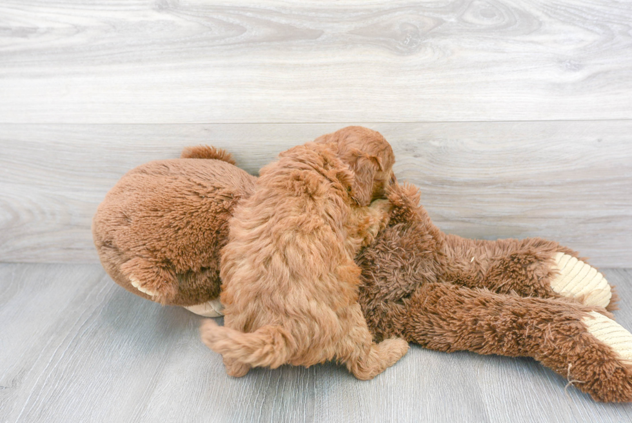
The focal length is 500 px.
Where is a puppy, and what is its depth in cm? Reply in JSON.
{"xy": [305, 260], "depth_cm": 56.1}
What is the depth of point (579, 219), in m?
0.821
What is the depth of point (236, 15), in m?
0.721
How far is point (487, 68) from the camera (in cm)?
73.3
